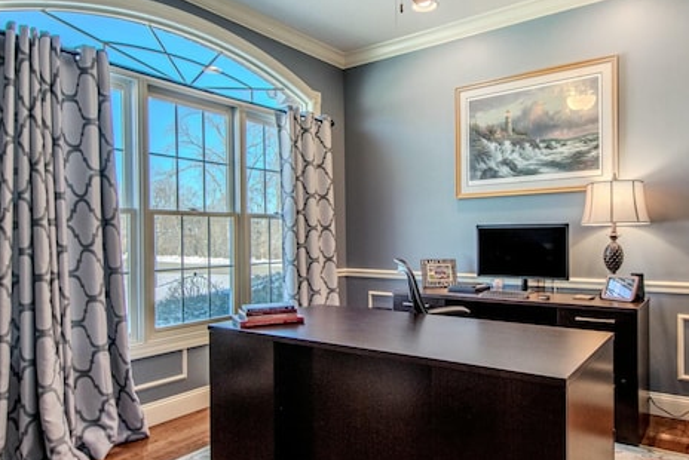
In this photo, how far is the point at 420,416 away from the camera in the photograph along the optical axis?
187 centimetres

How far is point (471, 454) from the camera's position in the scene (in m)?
1.61

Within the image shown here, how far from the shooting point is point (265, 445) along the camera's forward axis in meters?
2.19

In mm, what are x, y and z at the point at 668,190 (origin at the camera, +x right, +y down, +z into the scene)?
(2082, -252, 3119)

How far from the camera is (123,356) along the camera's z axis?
9.87 feet

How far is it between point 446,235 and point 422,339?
2.24 meters

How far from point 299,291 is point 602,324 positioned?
7.37ft

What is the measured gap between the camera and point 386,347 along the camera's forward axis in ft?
6.02

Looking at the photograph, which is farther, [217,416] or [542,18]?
[542,18]

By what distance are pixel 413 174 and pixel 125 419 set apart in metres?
2.80

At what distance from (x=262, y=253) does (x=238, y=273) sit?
0.31 m

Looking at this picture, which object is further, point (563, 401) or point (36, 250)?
point (36, 250)

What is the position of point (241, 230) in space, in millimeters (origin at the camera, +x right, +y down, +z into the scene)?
(-811, 8, 4007)

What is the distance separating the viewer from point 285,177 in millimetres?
4069

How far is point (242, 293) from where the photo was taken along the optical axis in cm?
399

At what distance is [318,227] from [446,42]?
185 centimetres

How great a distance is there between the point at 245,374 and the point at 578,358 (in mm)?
1386

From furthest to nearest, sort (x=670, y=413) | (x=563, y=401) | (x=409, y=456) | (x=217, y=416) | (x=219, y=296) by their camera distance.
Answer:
(x=219, y=296) → (x=670, y=413) → (x=217, y=416) → (x=409, y=456) → (x=563, y=401)

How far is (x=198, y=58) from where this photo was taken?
148 inches

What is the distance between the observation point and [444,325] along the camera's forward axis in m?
2.23

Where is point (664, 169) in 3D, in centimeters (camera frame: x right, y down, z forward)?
(206, -39, 313)

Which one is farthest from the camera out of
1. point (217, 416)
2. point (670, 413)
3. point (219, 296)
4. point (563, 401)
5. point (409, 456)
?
point (219, 296)

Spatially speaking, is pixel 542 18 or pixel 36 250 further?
pixel 542 18
